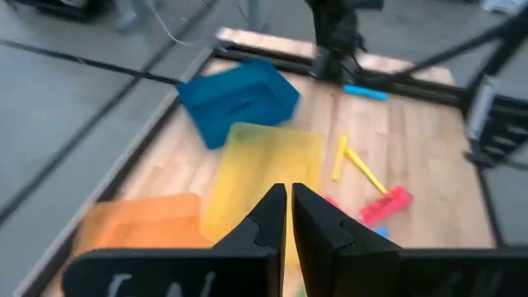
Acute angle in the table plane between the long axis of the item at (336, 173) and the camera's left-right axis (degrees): 71 degrees
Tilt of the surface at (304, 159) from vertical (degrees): 89 degrees
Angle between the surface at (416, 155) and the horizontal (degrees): 0 degrees
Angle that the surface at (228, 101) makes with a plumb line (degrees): 90 degrees
